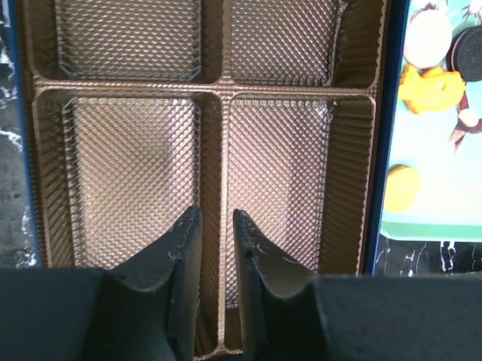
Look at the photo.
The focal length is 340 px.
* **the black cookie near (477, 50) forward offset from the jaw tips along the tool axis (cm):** 18
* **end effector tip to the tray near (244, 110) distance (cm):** 11
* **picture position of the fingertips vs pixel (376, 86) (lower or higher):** lower
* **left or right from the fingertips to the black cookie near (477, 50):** right
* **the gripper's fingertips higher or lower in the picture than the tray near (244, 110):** lower
